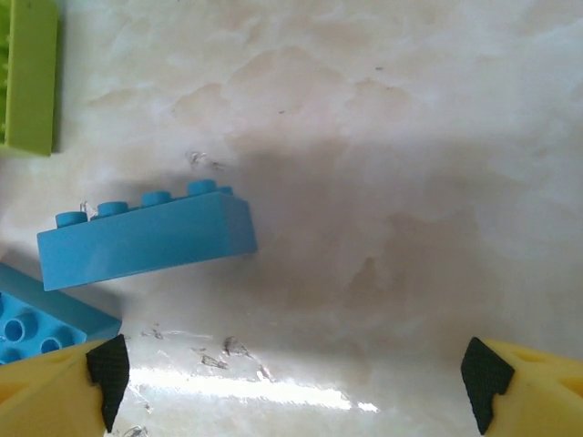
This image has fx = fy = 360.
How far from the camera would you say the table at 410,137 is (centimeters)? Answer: 12.7 centimeters
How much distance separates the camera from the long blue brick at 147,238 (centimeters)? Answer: 10.8 centimeters
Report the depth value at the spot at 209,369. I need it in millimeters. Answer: 136 millimeters
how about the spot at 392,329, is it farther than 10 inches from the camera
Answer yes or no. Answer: no
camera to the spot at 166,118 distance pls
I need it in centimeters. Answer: 14.2 centimeters
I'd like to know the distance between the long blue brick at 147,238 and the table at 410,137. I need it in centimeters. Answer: 9.5 centimeters
